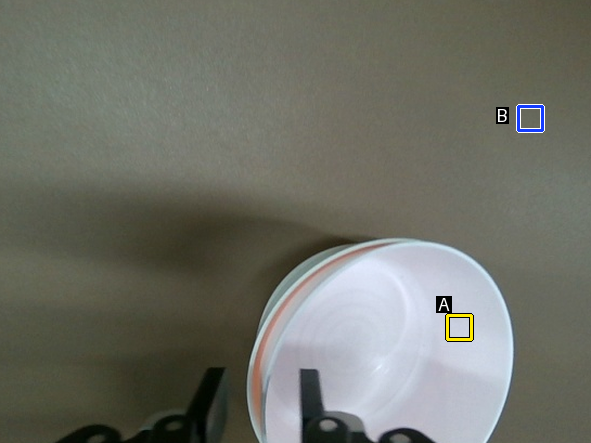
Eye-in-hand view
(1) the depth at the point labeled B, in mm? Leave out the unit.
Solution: 239
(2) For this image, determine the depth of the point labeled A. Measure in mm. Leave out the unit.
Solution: 206
